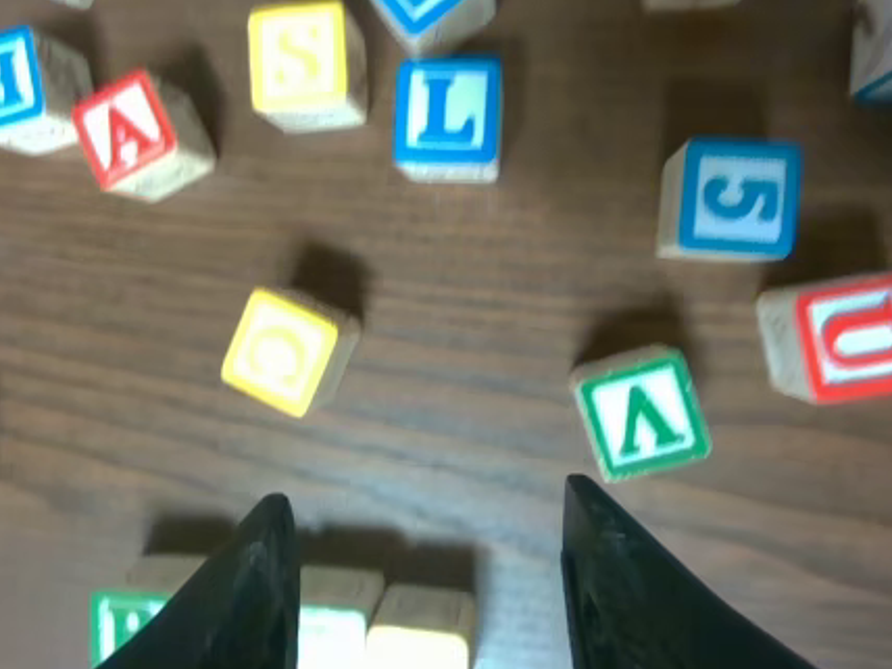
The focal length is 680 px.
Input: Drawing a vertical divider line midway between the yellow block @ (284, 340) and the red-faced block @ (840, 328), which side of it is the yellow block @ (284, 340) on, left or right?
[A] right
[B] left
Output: [B]
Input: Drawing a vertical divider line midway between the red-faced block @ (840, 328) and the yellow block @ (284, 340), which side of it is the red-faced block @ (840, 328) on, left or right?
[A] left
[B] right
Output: [B]
